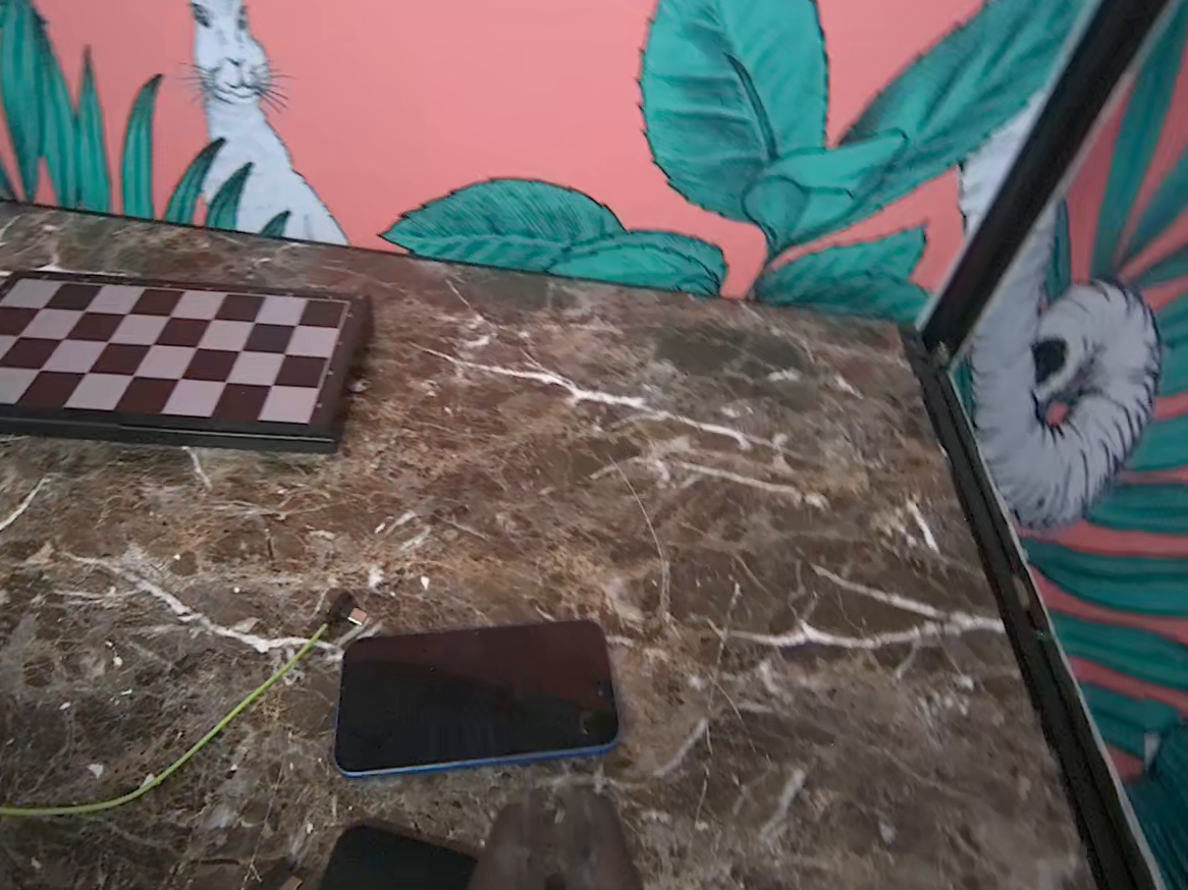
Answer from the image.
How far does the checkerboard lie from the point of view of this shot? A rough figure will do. Roughly 48cm from the viewpoint.
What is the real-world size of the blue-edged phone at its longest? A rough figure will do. Roughly 15cm at its longest.
